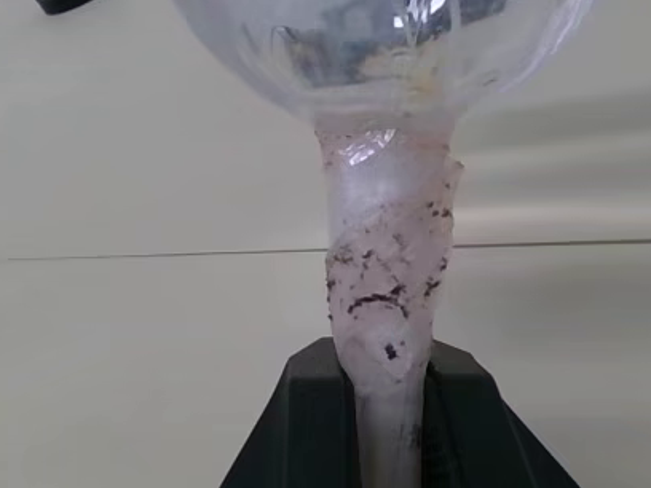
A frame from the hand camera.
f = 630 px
Query: Looking at this photo, what's the depth of the surface at (512,426)? I need it in cm.
Result: 6.8 cm
Query: Looking at this photo, what's the depth of the surface at (388,426)? I need it in cm.
Result: 7.4 cm
Query: Looking at this photo, what's the depth of the surface at (434,78)? I need it in cm.
Result: 8.0 cm
Query: Looking at this photo, what's the depth of the surface at (399,257)? I need it in cm.
Result: 7.3 cm
Query: Looking at this photo, what's the depth of the surface at (390,203)? I need it in cm.
Result: 7.3 cm
Query: Looking at this photo, what's the depth of the surface at (414,413)? I need it in cm.
Result: 7.5 cm
Query: How far is the surface at (375,326) from where the picture was taken? I need it in cm.
Result: 7.3 cm
Query: Estimate the true distance between the surface at (390,203) and the surface at (399,257). I need it in cm.
Result: 0.6 cm
